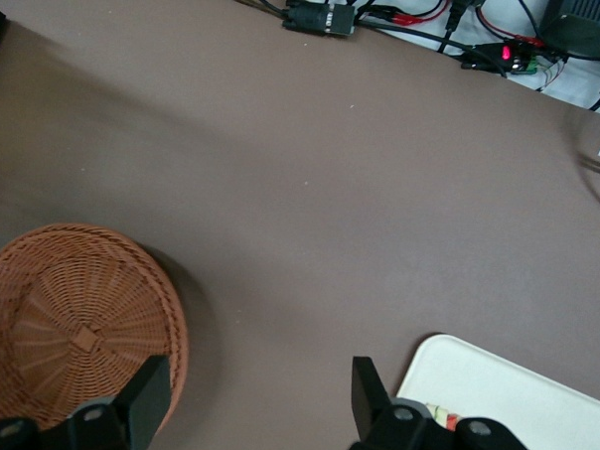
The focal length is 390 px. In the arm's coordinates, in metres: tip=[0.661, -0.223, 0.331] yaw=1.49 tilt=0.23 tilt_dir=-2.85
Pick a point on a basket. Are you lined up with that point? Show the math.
Basket: at (66, 323)
Spot straight below the gripper: (303, 298)
Offset right in the image ≈ -0.308 m
Offset up in the image ≈ -0.030 m
Image right, in the arm's axes = (cos(yaw), sin(yaw)) = (cos(1.49), sin(1.49)) = (0.081, 0.997)
Image up, in the arm's axes = (-sin(yaw), cos(yaw)) = (-0.997, 0.081)
Move = offset right × image right + offset up × image up = -0.308 × (0.081, 0.997) + (-0.030) × (-0.997, 0.081) = (0.005, -0.310) m
Target = tip + move = (0.661, -0.223) + (0.005, -0.310) = (0.666, -0.533) m
Distance to move = √(0.005² + (-0.310)²) = 0.310 m
Lined up (within 0.02 m)? 0.310 ≥ 0.02, so no
